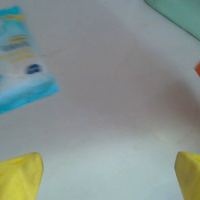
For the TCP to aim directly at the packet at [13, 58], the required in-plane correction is 0.15 meters to the left and 0.02 meters up.
